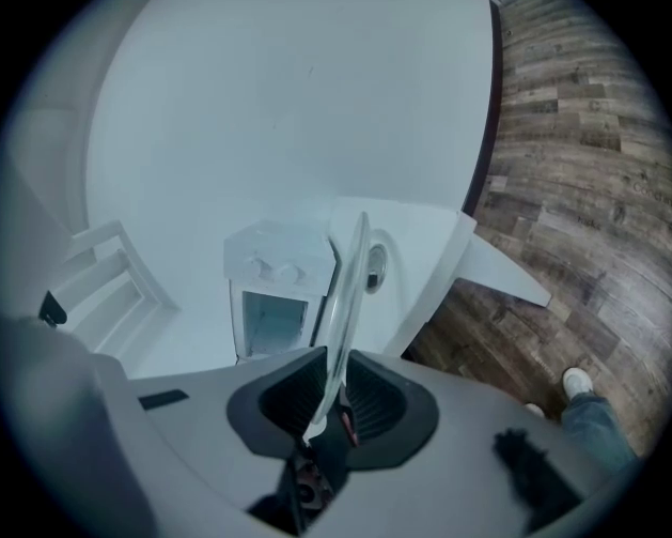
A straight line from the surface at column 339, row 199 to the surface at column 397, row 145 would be 36 centimeters long.
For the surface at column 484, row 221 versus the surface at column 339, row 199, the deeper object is the surface at column 484, row 221.
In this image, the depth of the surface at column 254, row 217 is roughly 61 centimeters.
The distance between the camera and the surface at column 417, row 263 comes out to 13 centimeters.
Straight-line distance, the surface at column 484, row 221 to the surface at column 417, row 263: 94 centimeters.
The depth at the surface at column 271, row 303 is 69 centimeters.
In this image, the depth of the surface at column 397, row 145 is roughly 55 centimeters.
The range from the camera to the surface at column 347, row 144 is 54 centimeters.
